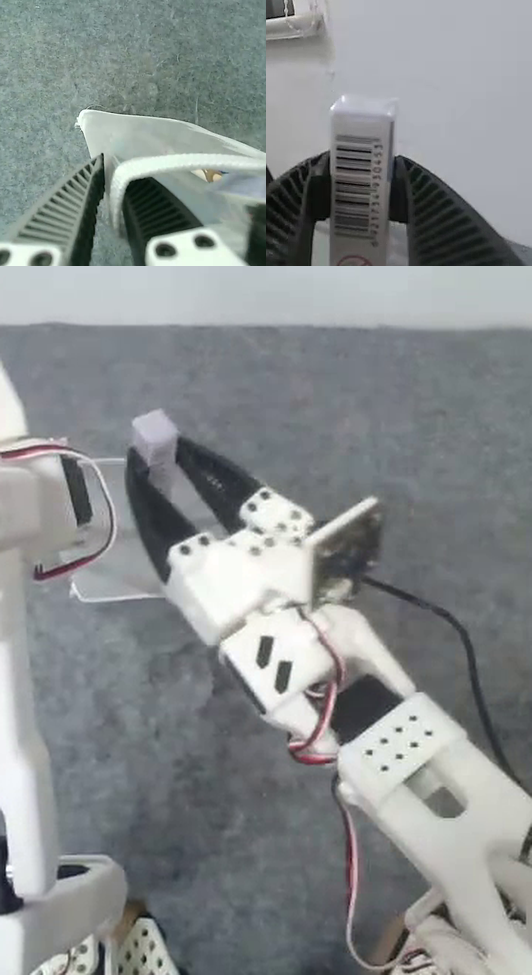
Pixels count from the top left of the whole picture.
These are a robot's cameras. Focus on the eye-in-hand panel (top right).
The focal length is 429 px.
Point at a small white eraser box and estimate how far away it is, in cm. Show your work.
Location: (363, 124)
Edge pixels: (330, 199), (389, 201)
Apparent size = sqrt((389 - 330)**2 + (201 - 199)**2) = 59 px
Real size ~ 1.7 cm
Distance = focal length * real size / apparent size = 429 * 1.7 / 59 = 12.4 cm
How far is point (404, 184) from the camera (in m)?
0.114
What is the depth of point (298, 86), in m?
0.694
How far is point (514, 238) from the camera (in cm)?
46.8
